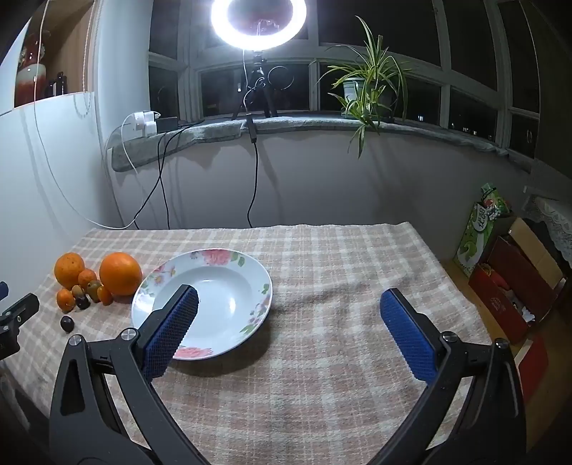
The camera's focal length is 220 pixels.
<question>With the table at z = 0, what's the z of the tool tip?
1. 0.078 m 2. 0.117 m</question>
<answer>2</answer>
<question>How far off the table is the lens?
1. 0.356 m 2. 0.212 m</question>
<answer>2</answer>
